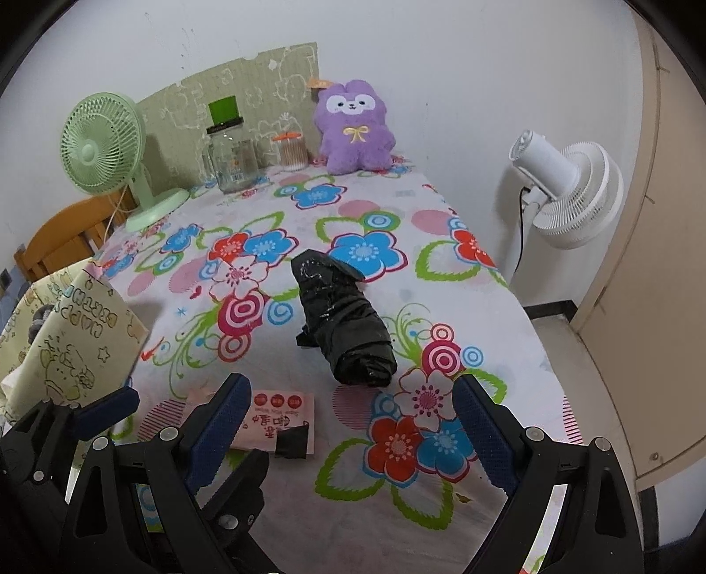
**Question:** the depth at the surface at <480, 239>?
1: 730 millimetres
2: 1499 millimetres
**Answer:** 1: 730 millimetres

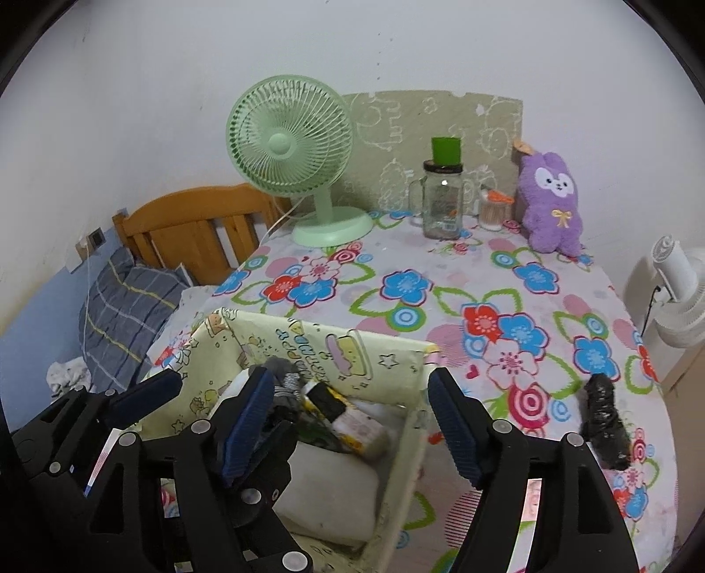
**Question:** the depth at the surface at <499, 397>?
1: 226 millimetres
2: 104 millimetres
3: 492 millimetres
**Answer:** 1: 226 millimetres

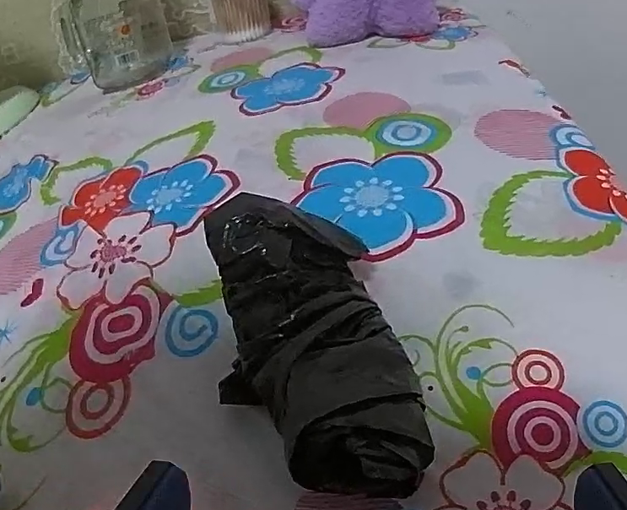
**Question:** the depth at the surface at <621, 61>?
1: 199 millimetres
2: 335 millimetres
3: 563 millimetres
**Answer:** 3: 563 millimetres

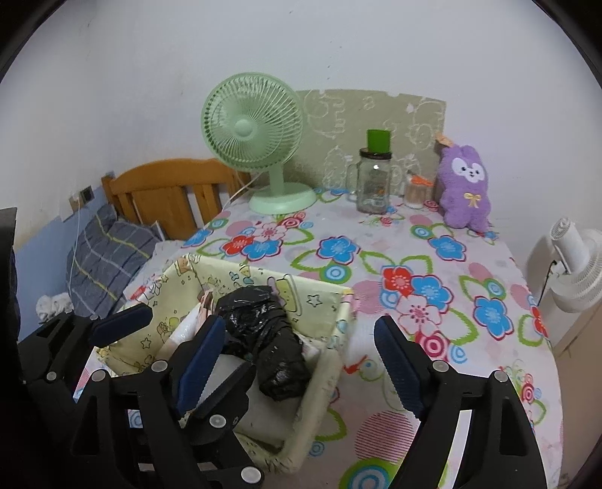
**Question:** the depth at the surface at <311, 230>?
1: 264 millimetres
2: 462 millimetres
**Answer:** 2: 462 millimetres

